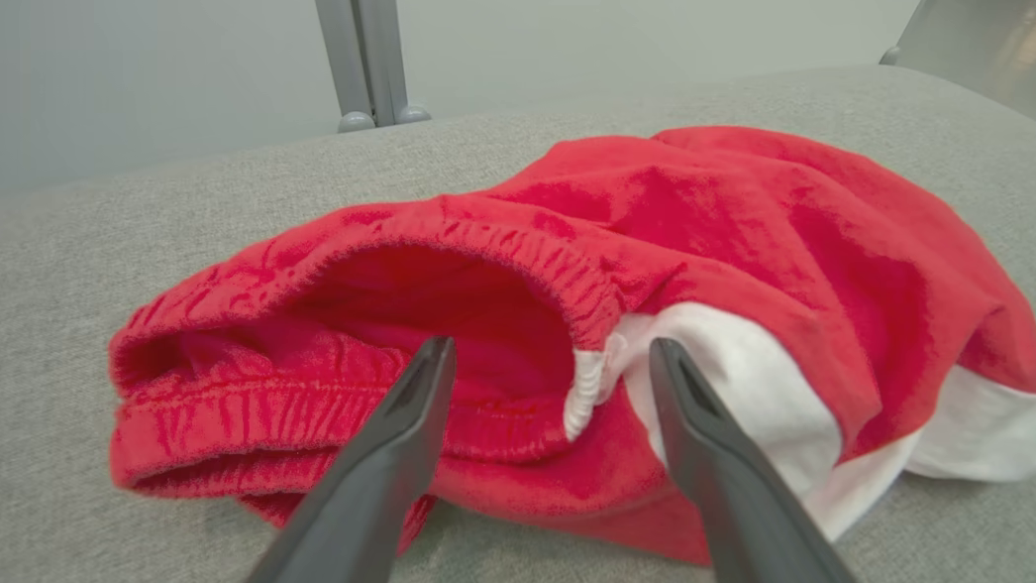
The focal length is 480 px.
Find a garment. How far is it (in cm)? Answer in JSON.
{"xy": [747, 244], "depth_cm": 14.0}
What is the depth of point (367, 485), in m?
0.070
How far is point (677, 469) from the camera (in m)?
0.085
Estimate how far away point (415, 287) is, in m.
0.112
